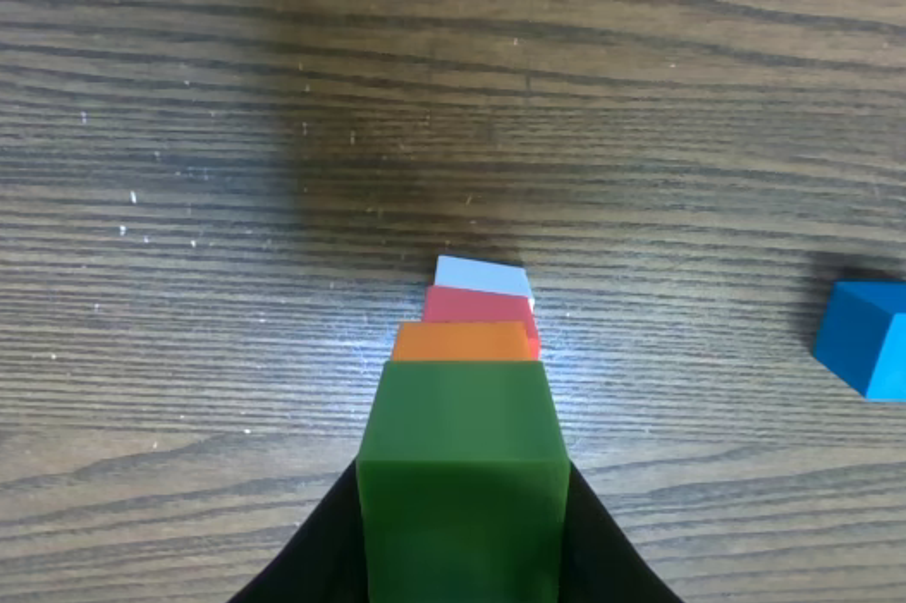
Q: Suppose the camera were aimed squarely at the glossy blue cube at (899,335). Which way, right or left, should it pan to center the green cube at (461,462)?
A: left
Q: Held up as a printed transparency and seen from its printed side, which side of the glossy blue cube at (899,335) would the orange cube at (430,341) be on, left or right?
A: left
